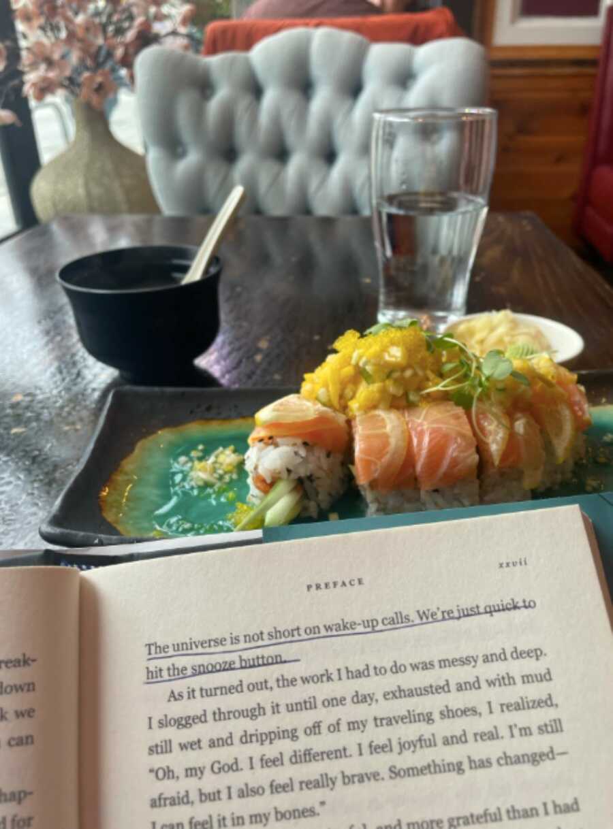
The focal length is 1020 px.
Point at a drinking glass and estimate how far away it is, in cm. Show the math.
Location: (429, 208)
Endpoints: (422, 324), (438, 109)
Size in pixels = sqrt((438 - 422)^2 + (324 - 109)^2) = 216 px
Real size: about 14.3 cm
Distance = focal length * real size / size in pixels = 1020 * 14.3 / 216 = 67.5 cm
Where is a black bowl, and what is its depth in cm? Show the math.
Location: (144, 311)
Endpoints: (60, 269), (210, 344)
Size in pixels = sqrt((210 - 60)^2 + (344 - 269)^2) = 168 px
Real size: about 9.7 cm
Distance = focal length * real size / size in pixels = 1020 * 9.7 / 168 = 58.9 cm
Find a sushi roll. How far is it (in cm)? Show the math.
Location: (415, 426)
Endpoints: (248, 451), (587, 406)
Size in pixels = sqrt((587 - 248)^2 + (451 - 406)^2) = 342 px
Real size: about 16.4 cm
Distance = focal length * real size / size in pixels = 1020 * 16.4 / 342 = 48.9 cm
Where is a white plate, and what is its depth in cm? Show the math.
Location: (552, 333)
Endpoints: (469, 314), (584, 346)
Size in pixels = sqrt((584 - 469)^2 + (346 - 314)^2) = 119 px
Real size: about 7.2 cm
Distance = focal length * real size / size in pixels = 1020 * 7.2 / 119 = 61.7 cm
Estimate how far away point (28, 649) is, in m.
0.360
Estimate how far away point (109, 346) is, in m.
0.586
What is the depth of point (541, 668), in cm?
36.1
